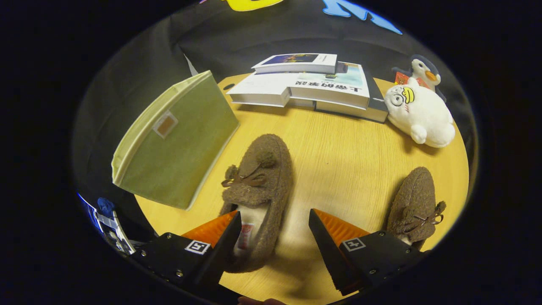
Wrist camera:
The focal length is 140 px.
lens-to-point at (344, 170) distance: 207 millimeters
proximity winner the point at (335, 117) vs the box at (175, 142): the box at (175, 142)
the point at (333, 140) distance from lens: 243 millimeters
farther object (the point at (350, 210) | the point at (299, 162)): the point at (299, 162)
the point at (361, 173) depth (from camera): 196 millimeters
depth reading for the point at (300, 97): 264 millimeters
